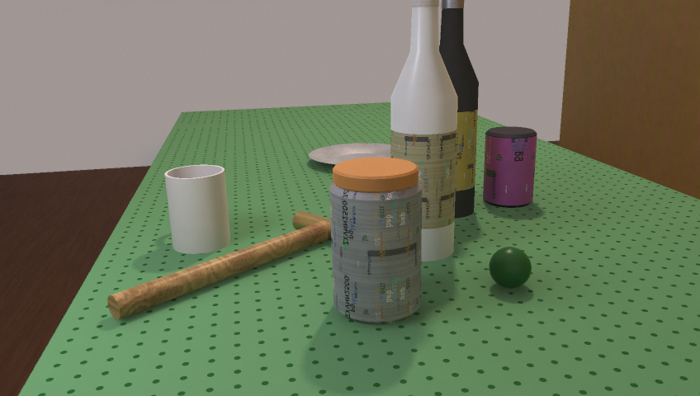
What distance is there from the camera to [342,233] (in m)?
0.543

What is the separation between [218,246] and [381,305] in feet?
0.931

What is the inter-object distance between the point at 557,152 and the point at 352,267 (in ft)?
2.745

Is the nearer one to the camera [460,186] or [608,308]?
[608,308]

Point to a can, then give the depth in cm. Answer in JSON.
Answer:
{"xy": [509, 166], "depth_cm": 87.1}

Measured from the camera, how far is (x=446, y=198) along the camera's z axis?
2.263 feet

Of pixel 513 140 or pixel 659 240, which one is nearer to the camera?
pixel 659 240

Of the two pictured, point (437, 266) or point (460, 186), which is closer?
point (437, 266)

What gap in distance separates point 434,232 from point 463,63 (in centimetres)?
25.2

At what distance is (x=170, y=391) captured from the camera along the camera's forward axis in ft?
1.529

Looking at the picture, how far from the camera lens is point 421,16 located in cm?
64.9

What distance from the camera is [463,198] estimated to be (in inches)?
33.36

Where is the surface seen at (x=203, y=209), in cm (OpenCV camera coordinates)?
(-17.7, 1.4, 73.0)

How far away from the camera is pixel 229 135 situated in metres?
1.514

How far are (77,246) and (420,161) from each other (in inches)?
124.31

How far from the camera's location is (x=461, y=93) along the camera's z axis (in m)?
0.803

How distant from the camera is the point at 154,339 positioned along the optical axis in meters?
0.543

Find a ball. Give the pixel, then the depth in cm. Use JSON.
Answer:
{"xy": [510, 267], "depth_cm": 60.7}

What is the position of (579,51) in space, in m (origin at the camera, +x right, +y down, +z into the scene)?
(1.958, -1.252, 5.150)
